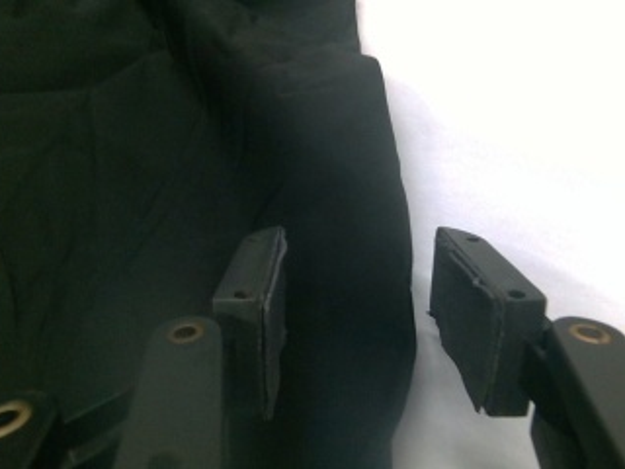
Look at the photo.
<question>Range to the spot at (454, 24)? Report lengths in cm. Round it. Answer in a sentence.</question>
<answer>The depth of the spot at (454, 24) is 17 centimetres.</answer>
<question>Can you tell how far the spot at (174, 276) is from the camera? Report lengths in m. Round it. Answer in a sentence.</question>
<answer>The camera is separated from the spot at (174, 276) by 0.14 metres.</answer>
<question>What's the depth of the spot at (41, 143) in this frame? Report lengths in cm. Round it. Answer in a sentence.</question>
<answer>In this image, the depth of the spot at (41, 143) is roughly 17 centimetres.</answer>
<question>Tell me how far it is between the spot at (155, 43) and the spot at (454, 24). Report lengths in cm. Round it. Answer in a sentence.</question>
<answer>The actual distance between the spot at (155, 43) and the spot at (454, 24) is close to 12 centimetres.</answer>
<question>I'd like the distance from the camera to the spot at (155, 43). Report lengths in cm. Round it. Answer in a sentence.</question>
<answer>The range from the camera to the spot at (155, 43) is 18 centimetres.</answer>
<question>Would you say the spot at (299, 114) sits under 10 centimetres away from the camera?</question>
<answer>No.</answer>
